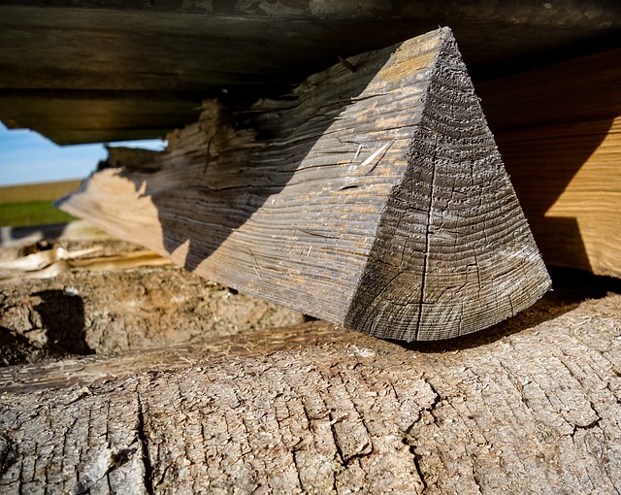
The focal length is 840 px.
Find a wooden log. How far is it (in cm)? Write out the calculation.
Pixel: (343, 199)
Endpoints: (63, 199), (521, 211)
Size in the image = sqrt((521 - 63)^2 + (211 - 199)^2) = 458 px
Real size ≈ 32.0 cm
Depth = focal length * real size / size in the image = 840 * 32.0 / 458 = 58.7 cm
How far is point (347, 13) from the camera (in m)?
0.575
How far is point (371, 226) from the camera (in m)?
0.544
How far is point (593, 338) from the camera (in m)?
0.584
